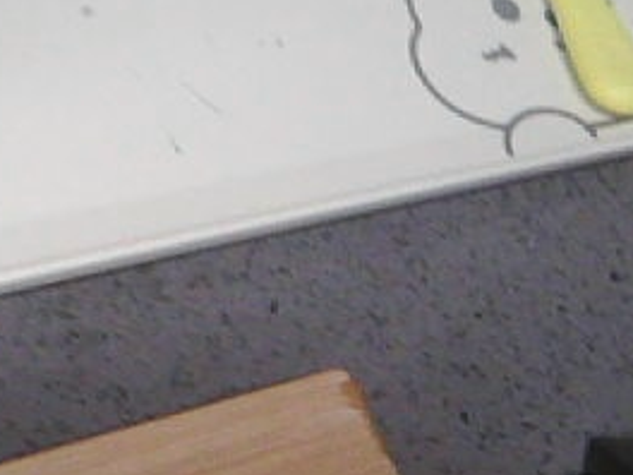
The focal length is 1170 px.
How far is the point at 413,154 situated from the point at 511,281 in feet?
0.139

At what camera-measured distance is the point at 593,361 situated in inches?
12.41

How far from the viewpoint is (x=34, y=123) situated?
0.286 meters

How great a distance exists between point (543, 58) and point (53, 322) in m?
0.173

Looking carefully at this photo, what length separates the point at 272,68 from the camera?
32.3 centimetres

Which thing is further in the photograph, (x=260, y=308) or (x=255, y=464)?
(x=260, y=308)

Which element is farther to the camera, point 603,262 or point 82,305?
point 603,262

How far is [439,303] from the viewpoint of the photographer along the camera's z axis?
12.09 inches

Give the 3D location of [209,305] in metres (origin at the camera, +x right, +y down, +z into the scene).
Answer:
(-0.026, 0.016, 0.282)

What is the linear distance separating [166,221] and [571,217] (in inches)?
4.67

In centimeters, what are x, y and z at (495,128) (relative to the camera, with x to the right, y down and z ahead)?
(4.9, -3.0, 33.9)

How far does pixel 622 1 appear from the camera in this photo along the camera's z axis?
38.6 centimetres

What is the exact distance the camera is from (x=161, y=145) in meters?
0.296

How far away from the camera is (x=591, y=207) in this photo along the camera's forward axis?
0.342m

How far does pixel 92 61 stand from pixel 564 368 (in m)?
0.144

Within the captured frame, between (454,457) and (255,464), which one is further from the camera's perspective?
(454,457)

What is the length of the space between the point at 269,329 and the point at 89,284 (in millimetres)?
45

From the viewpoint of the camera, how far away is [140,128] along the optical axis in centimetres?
29.7

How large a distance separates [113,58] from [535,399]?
0.138 m

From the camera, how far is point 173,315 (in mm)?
276

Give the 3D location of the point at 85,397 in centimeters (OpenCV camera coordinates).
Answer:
(-5.1, 3.6, 25.8)

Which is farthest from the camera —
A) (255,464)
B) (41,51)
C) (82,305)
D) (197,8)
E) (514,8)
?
(514,8)

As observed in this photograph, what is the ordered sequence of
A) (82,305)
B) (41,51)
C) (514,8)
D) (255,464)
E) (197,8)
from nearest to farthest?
1. (255,464)
2. (82,305)
3. (41,51)
4. (197,8)
5. (514,8)
